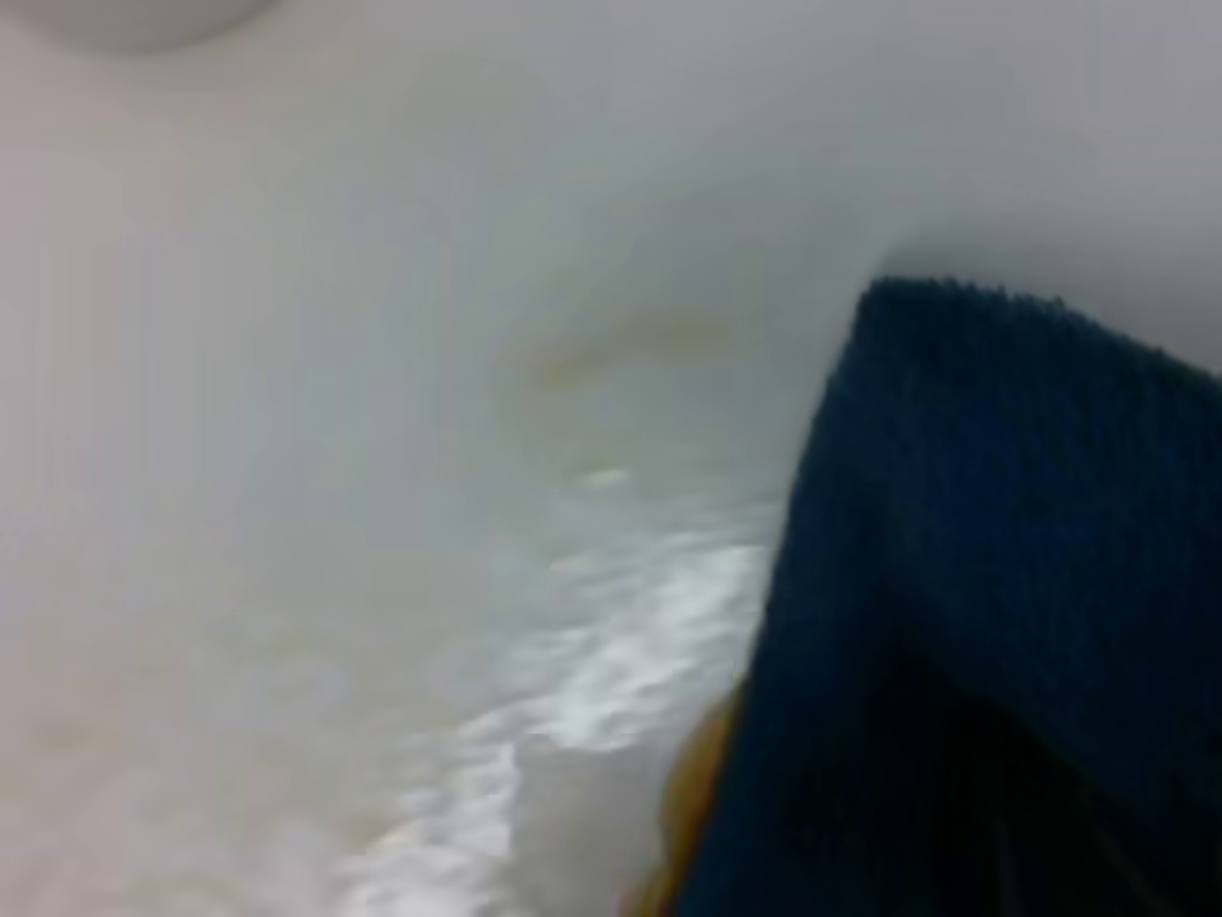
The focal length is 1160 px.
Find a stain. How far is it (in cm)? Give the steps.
Position in the image: (562, 367)
Opposite edges: (527, 374), (719, 323)
Apparent size = √((719 − 527)² + (374 − 323)²) = 199 px
True size ≈ 2.4 cm
Distance = focal length × true size ÷ apparent size = 1160 × 2.4 ÷ 199 = 14.0 cm
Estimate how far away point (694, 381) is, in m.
0.139
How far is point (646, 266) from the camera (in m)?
0.139
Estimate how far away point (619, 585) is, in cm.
14.0
